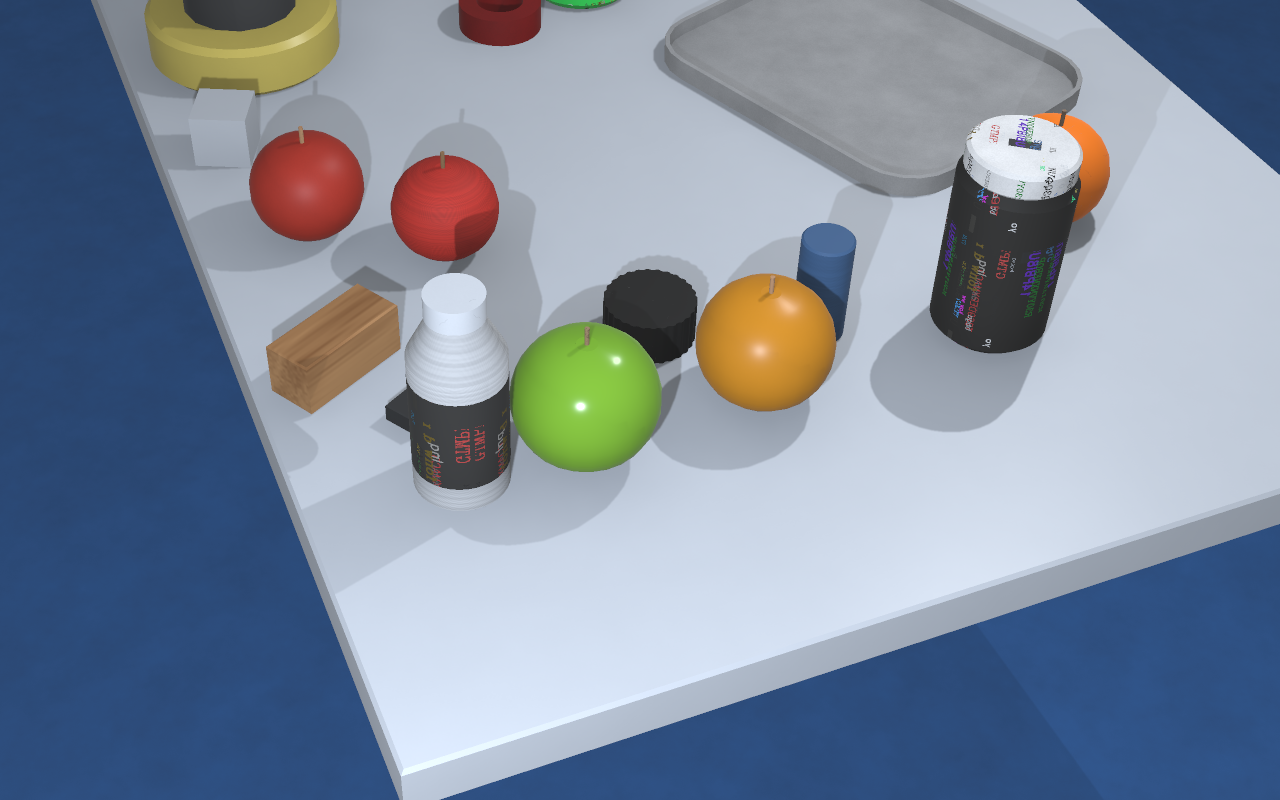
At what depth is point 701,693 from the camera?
814 millimetres

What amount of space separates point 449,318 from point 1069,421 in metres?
0.348

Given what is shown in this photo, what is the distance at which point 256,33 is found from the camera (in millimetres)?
1133

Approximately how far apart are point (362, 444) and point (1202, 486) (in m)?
0.434

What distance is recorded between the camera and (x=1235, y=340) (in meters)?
0.996

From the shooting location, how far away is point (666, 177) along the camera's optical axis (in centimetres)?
109.2

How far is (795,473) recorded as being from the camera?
0.905 meters

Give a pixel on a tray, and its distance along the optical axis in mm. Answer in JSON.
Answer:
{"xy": [870, 79], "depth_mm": 1178}

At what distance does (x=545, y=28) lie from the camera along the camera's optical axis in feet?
3.992

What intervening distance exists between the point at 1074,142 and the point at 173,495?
1.274m

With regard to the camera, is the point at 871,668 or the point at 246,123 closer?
the point at 246,123

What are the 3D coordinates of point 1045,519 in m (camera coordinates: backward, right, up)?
(-0.887, 0.204, -0.060)

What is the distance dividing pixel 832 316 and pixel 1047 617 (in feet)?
3.211

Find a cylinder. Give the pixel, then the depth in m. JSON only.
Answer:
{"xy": [828, 267], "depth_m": 0.941}

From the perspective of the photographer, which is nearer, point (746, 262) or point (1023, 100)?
point (746, 262)

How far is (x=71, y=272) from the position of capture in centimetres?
220.8

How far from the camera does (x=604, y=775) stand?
5.516 ft

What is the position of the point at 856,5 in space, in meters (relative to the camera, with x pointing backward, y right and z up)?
(-1.249, 0.154, 0.280)

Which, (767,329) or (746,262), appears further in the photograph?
(746,262)
